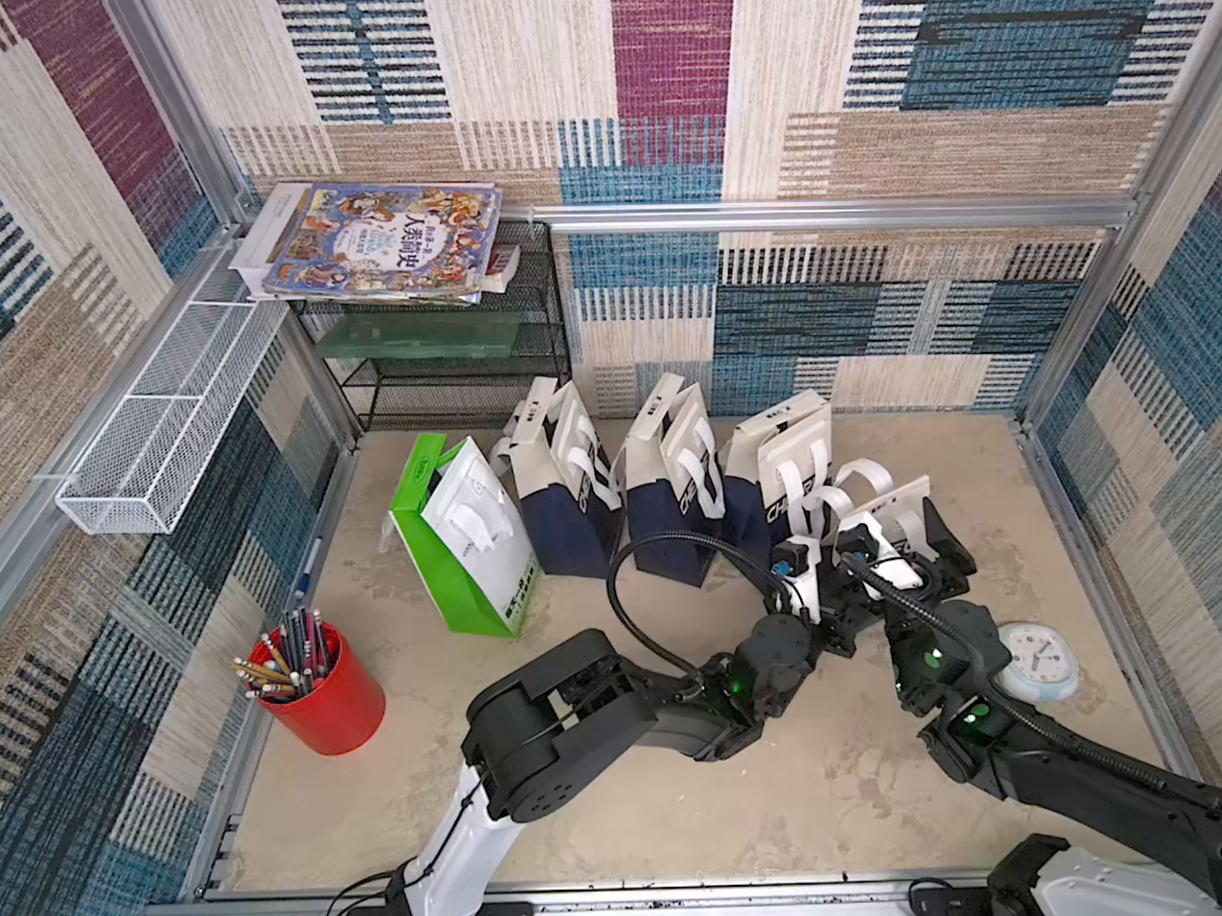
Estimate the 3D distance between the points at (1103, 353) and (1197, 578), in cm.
36.1
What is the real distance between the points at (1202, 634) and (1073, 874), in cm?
43.9
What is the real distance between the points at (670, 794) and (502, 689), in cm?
39.0
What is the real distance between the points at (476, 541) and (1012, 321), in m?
0.894
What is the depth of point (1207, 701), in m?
0.891
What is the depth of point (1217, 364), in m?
0.854
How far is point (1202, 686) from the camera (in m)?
0.898
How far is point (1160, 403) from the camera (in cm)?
95.6
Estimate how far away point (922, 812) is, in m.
0.831
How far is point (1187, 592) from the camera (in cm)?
91.9
